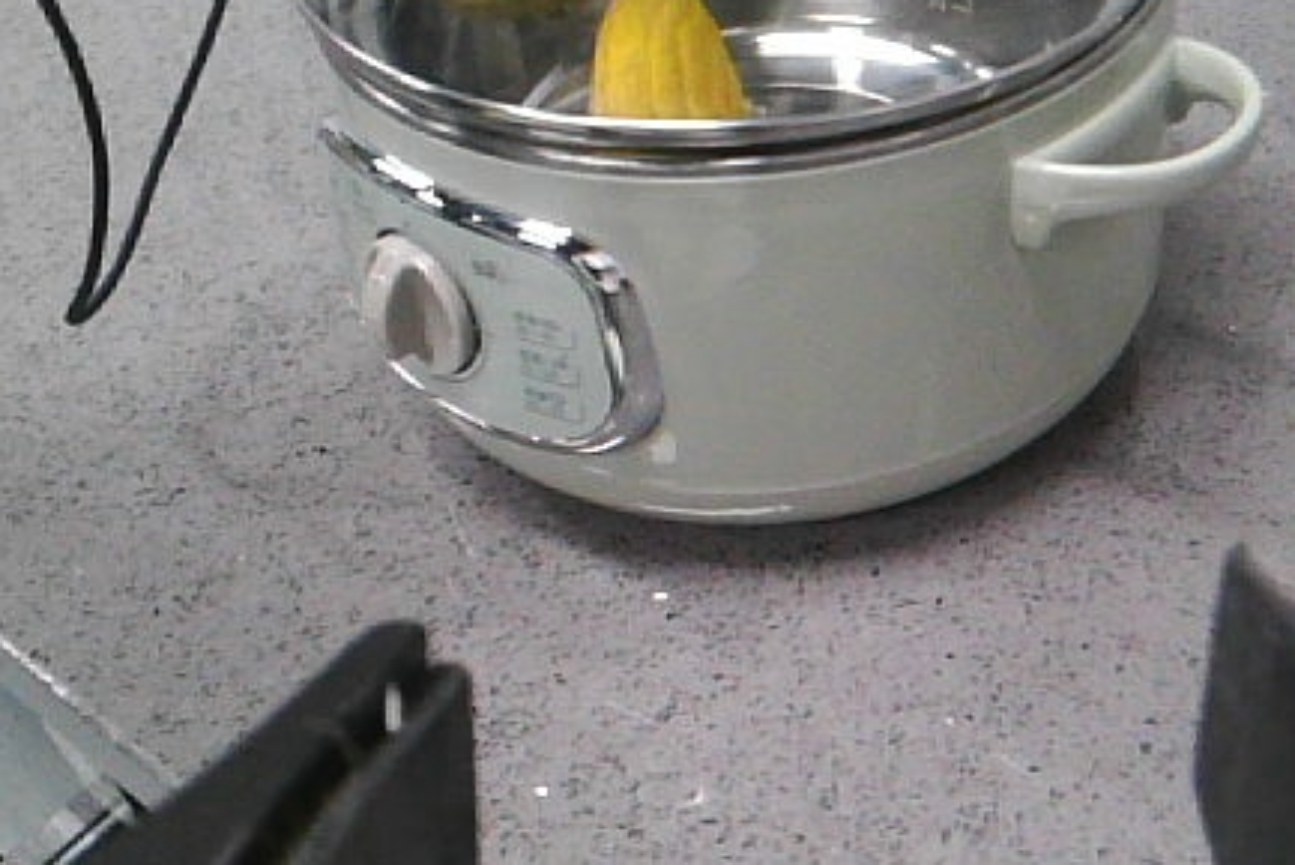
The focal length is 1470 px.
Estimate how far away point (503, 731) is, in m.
0.375
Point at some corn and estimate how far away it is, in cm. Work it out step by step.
Pixel: (665, 64)
Edges: (596, 44), (725, 44)
Span in the image = 725 - 596 = 129 px
Real span ≈ 4.0 cm
Depth = focal length × real span / span in the image = 1470 × 4.0 / 129 = 45.6 cm
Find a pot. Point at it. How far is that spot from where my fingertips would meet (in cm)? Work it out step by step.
Where the fingertips would meet: at (836, 716), depth ≈ 11.7 cm
Pot: at (817, 303), depth ≈ 34.7 cm
Ahead = object depth - fingertip depth = 34.7 - 11.7 = 23.0 cm
Right of the fingertips ≈ 0.2 cm
Down from the fingertips ≈ -3.4 cm
Distance = √(ahead² + right² + down²) = √(23.0² + 0.2² + (-3.4)²) = 23.3 cm
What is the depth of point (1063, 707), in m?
0.370
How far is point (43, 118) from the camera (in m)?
0.627
